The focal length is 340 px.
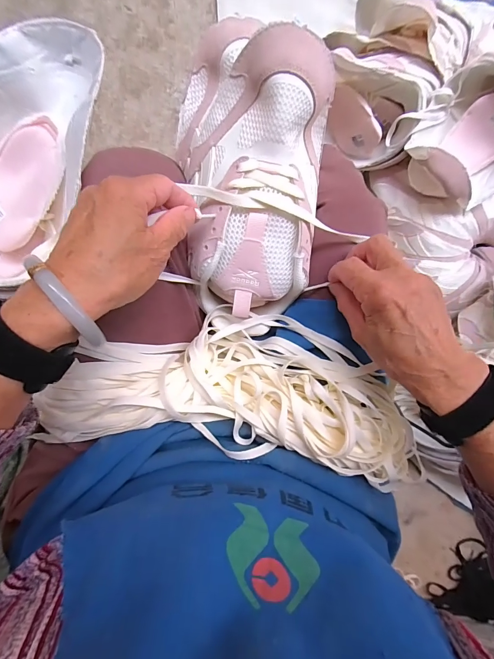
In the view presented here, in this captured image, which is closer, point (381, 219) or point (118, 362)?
point (118, 362)

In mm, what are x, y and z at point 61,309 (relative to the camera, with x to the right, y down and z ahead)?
(-99, -11, 181)

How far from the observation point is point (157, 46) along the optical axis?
669 millimetres

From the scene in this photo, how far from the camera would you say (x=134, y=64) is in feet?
2.184

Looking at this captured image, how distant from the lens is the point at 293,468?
0.311m

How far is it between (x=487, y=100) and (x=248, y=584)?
716 mm

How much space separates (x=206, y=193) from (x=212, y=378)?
0.164 metres

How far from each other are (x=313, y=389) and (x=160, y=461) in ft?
0.493

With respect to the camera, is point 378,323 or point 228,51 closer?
point 378,323

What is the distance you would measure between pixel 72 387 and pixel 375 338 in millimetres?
252

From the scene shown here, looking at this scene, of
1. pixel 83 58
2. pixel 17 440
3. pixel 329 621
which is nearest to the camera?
pixel 329 621

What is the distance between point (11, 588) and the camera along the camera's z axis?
22.4 cm

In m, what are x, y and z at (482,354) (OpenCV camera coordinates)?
(0.361, 0.038, 0.518)

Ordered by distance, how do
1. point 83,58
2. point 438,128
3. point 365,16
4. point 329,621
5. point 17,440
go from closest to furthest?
1. point 329,621
2. point 17,440
3. point 83,58
4. point 438,128
5. point 365,16

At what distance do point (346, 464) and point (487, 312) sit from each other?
0.413 metres

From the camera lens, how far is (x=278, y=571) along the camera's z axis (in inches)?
8.51

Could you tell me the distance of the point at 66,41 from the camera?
0.278 metres

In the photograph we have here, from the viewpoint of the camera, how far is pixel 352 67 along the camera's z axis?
51.4 cm

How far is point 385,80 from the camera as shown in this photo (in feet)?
1.752

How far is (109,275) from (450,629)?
325 millimetres

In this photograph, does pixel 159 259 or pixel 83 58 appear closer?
pixel 159 259

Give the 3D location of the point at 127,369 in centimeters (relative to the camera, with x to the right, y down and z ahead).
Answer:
(-10.7, 3.6, 30.3)

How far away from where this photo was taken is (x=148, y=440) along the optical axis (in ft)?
0.985
